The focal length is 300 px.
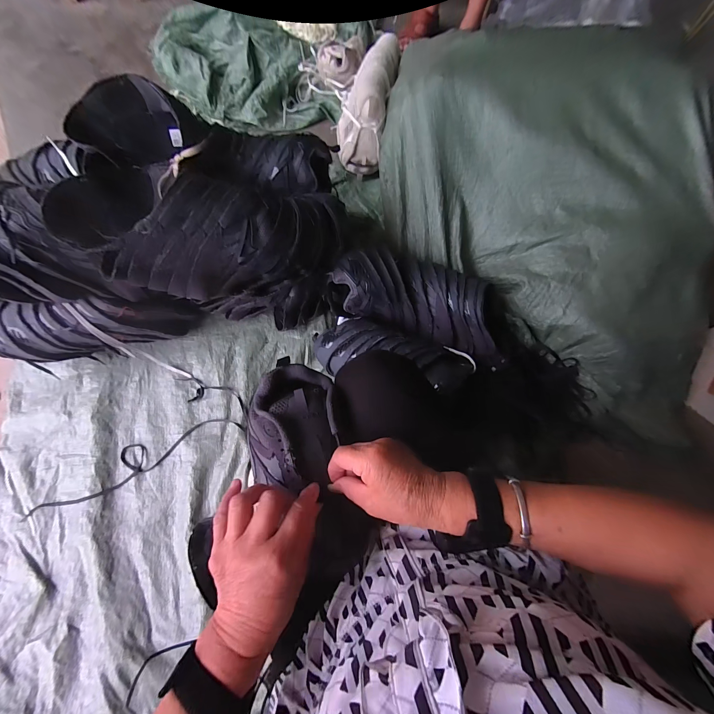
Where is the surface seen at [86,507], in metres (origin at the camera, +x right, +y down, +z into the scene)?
(-0.597, 0.331, 0.662)

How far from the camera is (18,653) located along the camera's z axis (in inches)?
23.31

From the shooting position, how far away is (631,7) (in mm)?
990

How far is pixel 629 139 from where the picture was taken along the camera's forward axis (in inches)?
27.56

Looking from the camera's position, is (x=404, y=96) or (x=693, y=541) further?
(x=404, y=96)

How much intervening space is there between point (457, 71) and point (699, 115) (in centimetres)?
54.7

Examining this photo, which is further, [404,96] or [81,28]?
[81,28]

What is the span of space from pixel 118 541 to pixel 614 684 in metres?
0.852

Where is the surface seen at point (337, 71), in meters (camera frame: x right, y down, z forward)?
(-0.070, -1.008, 1.061)

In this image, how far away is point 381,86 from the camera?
0.855m

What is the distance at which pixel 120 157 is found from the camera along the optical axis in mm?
549

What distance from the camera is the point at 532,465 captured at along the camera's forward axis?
0.709m

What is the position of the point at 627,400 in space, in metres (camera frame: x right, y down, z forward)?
(0.663, 0.107, 0.736)

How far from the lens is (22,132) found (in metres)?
1.046

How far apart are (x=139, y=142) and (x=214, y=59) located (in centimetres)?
88.5

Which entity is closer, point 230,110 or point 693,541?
point 693,541

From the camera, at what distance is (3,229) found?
477 millimetres

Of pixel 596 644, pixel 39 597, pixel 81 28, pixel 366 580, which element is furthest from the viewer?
pixel 81 28

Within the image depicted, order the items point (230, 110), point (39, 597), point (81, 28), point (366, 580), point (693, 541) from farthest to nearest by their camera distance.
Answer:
point (81, 28)
point (230, 110)
point (39, 597)
point (366, 580)
point (693, 541)

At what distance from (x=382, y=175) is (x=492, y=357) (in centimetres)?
56.7

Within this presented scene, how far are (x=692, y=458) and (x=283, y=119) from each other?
1520mm

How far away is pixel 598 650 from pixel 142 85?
91.8 cm

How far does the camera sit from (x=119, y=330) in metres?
0.662
